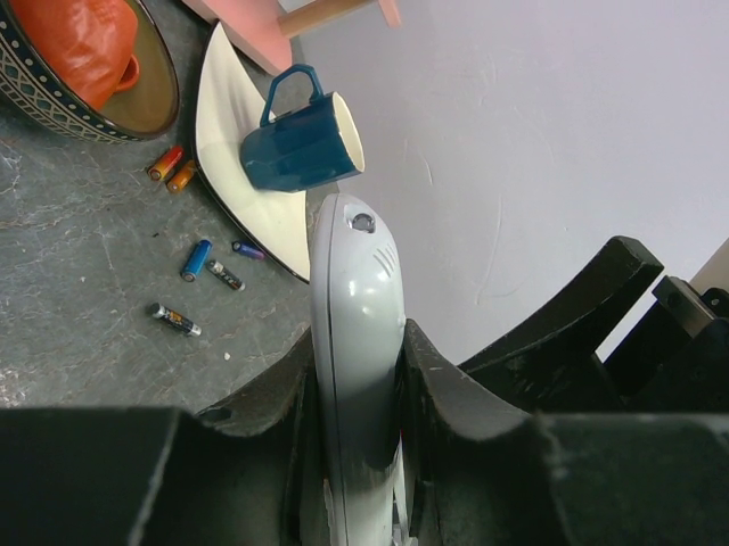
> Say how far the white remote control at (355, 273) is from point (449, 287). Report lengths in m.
0.738 m
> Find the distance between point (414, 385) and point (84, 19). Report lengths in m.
0.239 m
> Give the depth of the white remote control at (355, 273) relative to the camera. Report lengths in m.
0.090 m
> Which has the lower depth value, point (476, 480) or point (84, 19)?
point (476, 480)
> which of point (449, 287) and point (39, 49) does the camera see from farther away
point (449, 287)
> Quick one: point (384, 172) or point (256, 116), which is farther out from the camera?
point (384, 172)
